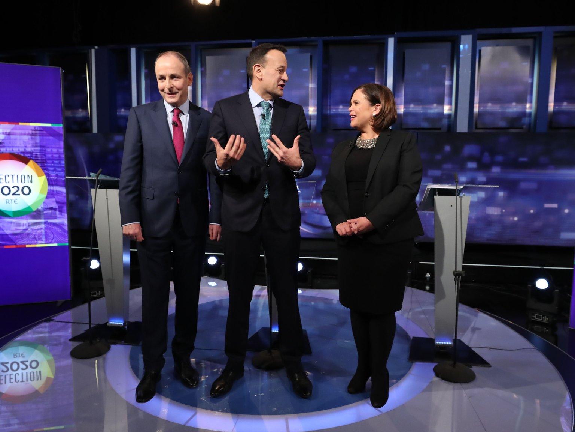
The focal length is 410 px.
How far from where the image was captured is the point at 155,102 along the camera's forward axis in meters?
2.28

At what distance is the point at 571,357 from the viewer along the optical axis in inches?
109

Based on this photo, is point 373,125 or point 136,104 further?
point 136,104

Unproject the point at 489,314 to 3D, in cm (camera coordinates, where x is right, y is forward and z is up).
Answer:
(182, 363, -89)

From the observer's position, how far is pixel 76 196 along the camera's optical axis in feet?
20.6

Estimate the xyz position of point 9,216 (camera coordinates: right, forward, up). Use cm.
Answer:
(-245, 381, 0)

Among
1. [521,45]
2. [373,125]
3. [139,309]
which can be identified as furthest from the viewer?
[521,45]

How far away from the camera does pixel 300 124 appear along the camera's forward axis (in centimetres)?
223

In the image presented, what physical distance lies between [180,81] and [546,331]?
3.31 m

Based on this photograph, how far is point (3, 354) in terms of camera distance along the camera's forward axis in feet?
9.43

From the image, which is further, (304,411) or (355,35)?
(355,35)

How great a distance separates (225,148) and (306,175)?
0.44m

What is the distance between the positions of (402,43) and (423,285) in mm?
3141

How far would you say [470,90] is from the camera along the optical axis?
5.18 metres

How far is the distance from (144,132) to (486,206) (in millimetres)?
4527

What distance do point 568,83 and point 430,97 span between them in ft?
5.58

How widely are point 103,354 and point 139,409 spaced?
32.6 inches

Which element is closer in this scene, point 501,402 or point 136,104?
point 501,402

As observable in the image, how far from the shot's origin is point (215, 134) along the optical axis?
2.16 m

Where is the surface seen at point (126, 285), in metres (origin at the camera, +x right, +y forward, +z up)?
(-1.23, 3.26, -0.53)

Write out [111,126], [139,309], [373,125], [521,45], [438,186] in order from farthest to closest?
[111,126] > [521,45] > [139,309] > [438,186] > [373,125]

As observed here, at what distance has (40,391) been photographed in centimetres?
238

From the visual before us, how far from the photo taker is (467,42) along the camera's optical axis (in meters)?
5.09
